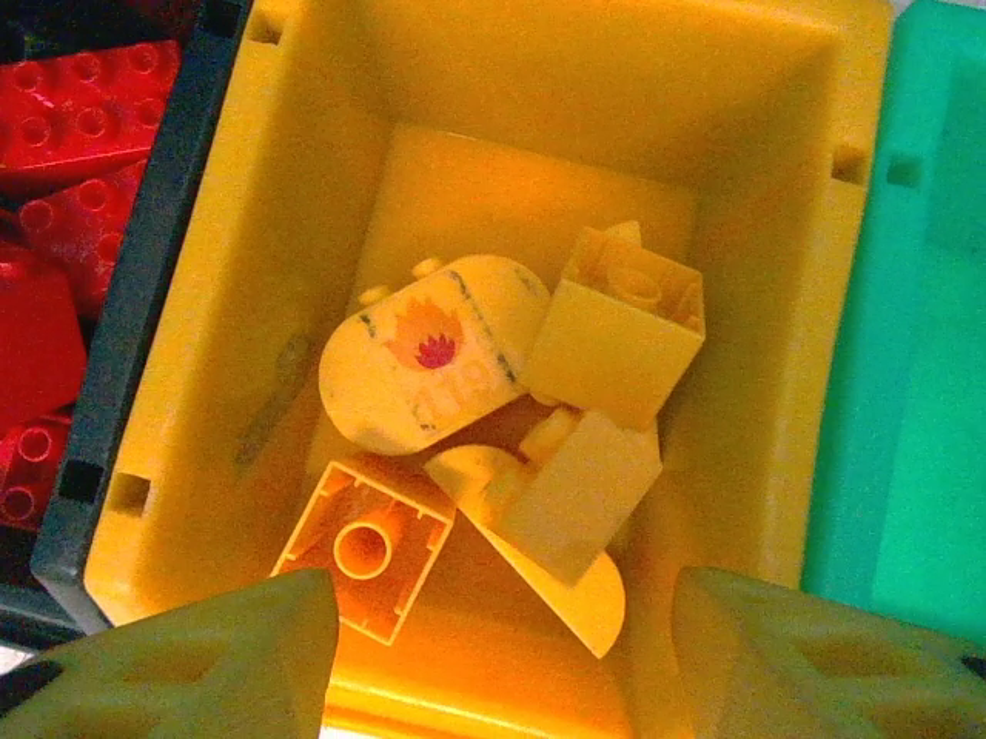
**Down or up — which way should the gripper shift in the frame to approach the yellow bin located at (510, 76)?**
up

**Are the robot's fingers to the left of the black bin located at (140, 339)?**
no

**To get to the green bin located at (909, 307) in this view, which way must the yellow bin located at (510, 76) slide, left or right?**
right

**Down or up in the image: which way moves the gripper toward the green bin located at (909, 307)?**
up

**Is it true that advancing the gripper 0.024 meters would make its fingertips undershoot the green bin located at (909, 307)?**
yes

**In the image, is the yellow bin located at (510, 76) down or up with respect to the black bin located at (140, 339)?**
up

